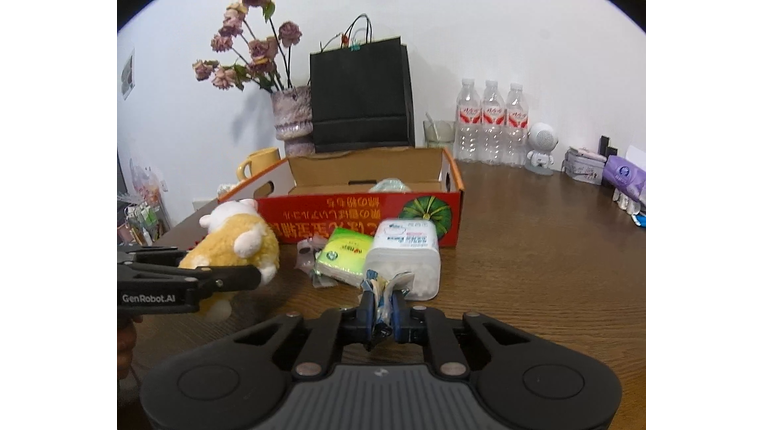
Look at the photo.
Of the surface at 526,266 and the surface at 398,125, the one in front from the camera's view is the surface at 526,266.
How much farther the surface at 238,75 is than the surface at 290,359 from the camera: 421 mm.
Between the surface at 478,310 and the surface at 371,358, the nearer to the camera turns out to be the surface at 371,358.
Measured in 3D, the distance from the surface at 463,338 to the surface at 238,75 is 779 mm.
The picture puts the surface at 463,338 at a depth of 83 mm.
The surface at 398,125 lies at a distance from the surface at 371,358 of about 519 mm.
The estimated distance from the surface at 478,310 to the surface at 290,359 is 181 mm.
